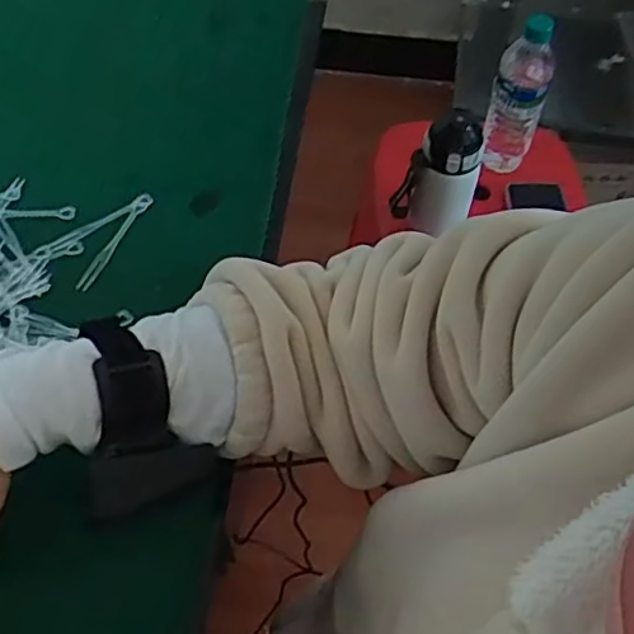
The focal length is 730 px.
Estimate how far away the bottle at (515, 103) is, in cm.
93.3
